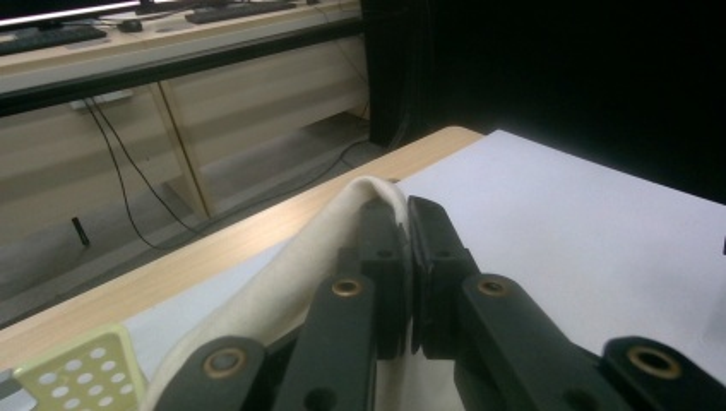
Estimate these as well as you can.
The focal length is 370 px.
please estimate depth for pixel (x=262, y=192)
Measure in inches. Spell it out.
sixty-eight inches
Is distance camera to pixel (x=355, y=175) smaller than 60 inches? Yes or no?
yes
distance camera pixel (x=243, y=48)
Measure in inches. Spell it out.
forty inches
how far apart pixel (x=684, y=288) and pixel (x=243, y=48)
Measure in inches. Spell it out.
forty-one inches
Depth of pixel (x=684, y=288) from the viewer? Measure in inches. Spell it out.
fifteen inches
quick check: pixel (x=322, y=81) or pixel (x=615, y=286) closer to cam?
pixel (x=615, y=286)
